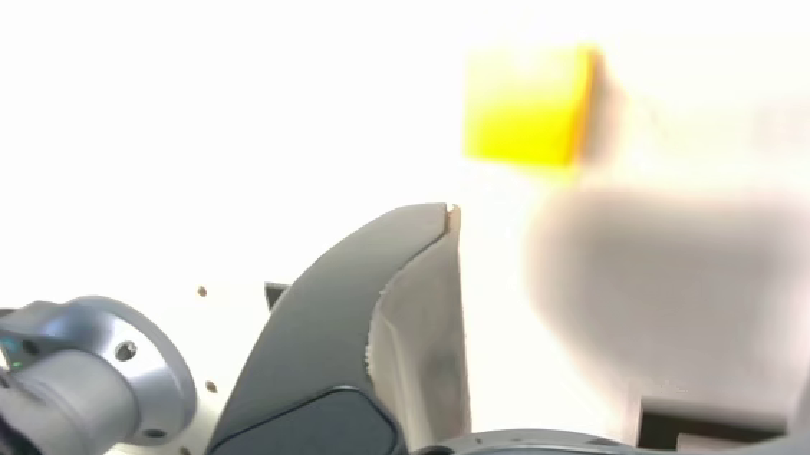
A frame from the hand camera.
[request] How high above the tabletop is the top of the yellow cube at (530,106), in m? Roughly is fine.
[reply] It reaches 0.04 m.
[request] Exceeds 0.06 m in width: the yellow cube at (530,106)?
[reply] no
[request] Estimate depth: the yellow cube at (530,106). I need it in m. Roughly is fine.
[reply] Close to 0.18 m.
